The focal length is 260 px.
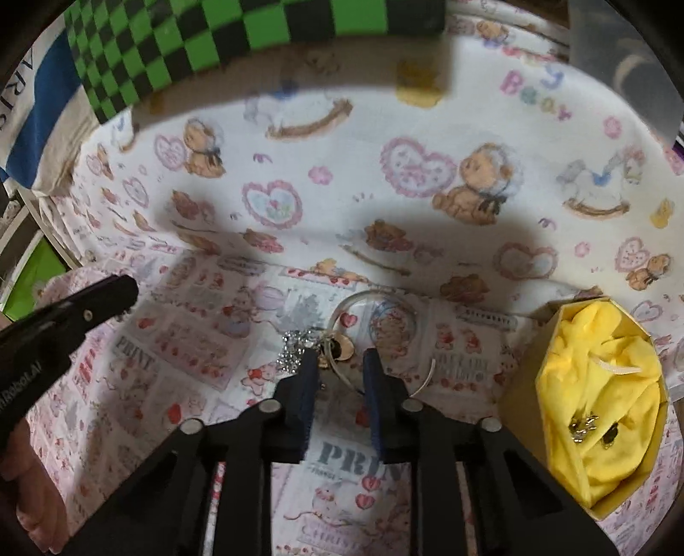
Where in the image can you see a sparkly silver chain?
[295,348]

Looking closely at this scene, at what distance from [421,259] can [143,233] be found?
0.253 m

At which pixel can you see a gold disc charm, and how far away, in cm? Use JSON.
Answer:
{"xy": [342, 348], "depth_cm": 14.4}

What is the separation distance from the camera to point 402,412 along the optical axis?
0.076 metres

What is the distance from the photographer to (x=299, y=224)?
134 millimetres

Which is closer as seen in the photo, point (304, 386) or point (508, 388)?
point (304, 386)

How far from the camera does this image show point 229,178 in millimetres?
120

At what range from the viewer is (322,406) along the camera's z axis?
0.411 feet

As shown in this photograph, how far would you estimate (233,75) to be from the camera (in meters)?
0.073

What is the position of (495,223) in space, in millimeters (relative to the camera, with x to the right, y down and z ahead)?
(66, -28, 96)

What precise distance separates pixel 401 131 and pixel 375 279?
0.094 metres

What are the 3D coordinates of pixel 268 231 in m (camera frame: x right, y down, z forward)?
(-0.042, -0.033, 0.147)

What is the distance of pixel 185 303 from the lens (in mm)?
169

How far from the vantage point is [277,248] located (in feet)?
0.539

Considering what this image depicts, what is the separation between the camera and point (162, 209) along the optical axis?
15.7 cm

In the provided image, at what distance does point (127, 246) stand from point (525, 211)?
363mm

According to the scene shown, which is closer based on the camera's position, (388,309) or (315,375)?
(315,375)

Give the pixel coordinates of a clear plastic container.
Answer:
[624, 55]

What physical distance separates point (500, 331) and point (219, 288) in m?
0.190

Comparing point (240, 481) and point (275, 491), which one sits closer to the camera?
point (240, 481)
